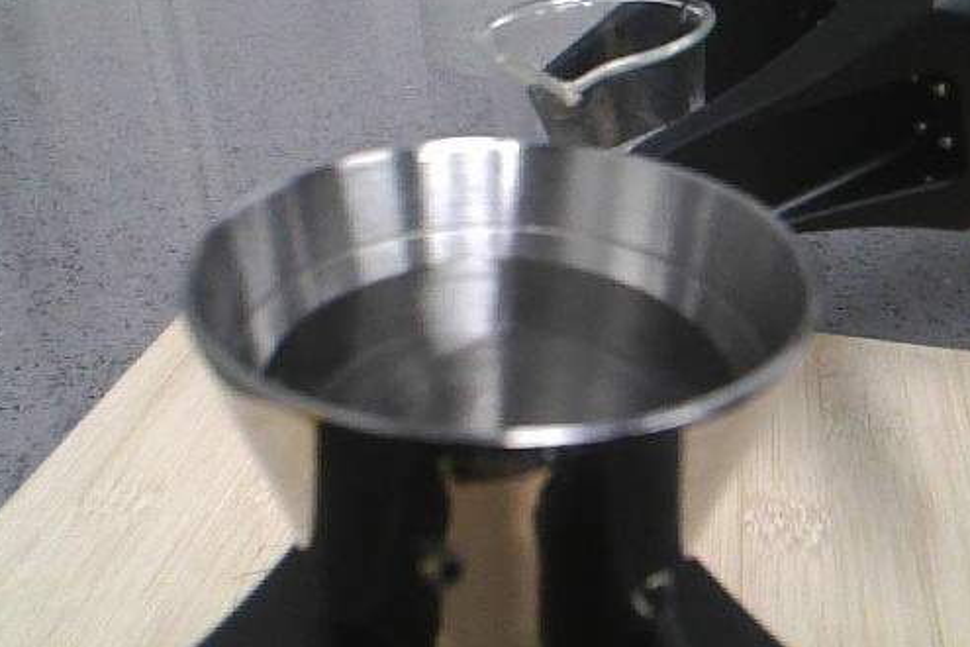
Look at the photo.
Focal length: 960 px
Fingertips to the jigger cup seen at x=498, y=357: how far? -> Approx. 2.8cm.
